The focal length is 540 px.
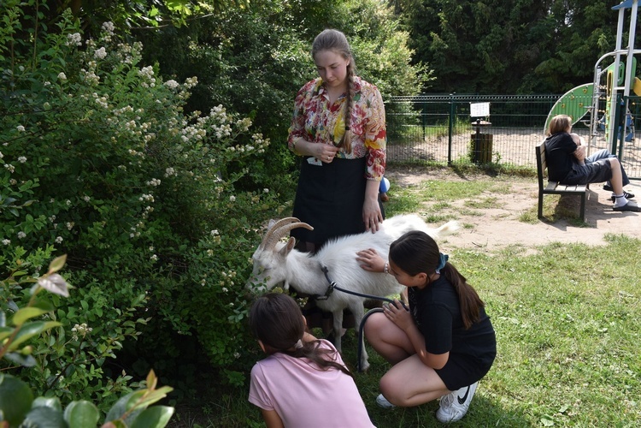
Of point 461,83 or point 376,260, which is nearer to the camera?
point 376,260

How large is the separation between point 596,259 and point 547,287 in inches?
47.7

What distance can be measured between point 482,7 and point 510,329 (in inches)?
935

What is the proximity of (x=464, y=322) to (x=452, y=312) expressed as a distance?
0.10 metres

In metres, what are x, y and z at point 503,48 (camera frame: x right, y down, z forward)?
(8.65, -7.81, 25.56)

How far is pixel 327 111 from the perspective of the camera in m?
3.58

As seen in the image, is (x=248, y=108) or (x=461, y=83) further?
(x=461, y=83)

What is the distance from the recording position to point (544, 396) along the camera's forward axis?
3557 mm

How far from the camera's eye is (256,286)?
313 centimetres

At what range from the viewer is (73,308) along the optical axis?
251cm

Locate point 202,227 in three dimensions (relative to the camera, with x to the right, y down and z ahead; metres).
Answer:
(-0.75, 0.08, 3.45)

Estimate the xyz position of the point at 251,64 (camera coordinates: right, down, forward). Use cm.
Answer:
(-114, -247, 898)

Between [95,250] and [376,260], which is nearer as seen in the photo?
[95,250]

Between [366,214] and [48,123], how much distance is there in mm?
2051

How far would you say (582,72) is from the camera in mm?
23047

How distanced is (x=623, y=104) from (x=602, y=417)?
926 cm

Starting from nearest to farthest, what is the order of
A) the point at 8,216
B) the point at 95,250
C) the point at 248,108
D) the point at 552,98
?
the point at 8,216 → the point at 95,250 → the point at 248,108 → the point at 552,98

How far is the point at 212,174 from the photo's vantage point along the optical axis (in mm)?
3352

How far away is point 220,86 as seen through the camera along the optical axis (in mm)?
8047

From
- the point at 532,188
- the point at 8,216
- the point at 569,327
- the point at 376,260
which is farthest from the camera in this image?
the point at 532,188

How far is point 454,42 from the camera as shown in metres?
25.3

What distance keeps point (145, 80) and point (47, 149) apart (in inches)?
28.2

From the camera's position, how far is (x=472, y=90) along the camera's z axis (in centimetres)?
2594
